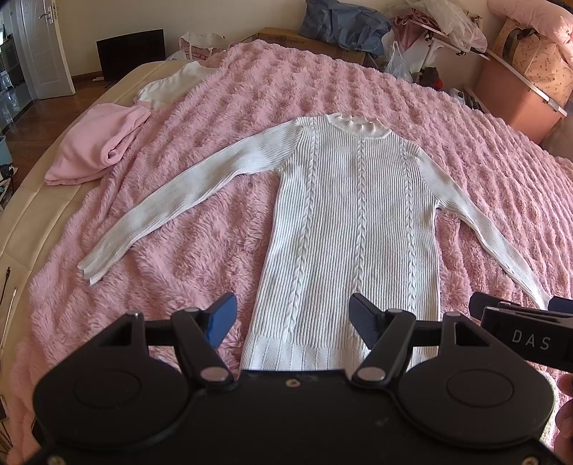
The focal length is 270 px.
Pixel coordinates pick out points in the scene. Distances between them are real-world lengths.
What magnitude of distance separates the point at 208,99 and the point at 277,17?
1.334 m

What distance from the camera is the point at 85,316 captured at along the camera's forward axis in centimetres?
29.8

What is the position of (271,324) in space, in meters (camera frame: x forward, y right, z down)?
(0.354, -0.032, 0.126)

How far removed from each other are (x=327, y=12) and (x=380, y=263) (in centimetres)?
147.8

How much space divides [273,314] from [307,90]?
614mm

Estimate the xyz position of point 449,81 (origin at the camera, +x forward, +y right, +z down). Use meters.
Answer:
(1.436, 1.096, -1.072)

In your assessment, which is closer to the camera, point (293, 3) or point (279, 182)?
point (279, 182)

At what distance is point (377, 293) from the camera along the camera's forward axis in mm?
396

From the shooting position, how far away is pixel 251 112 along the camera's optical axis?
58.5 centimetres

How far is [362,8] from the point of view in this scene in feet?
3.654

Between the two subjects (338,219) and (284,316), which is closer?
(284,316)

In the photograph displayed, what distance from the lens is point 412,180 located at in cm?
53.5

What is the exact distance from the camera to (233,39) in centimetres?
148.9

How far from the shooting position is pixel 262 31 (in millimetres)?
1338

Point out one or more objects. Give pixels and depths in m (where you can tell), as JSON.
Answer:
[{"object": "white garment", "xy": [172, 84], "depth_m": 0.715}, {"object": "door", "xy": [47, 47]}, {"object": "pink fluffy blanket", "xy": [251, 89], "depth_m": 0.635}, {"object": "white cable-knit sweater", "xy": [355, 222]}, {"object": "folded pink garment", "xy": [97, 147], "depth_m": 0.471}]

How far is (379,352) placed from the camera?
0.070m

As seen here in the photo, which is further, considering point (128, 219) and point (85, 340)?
point (128, 219)

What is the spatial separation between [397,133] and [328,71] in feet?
1.260
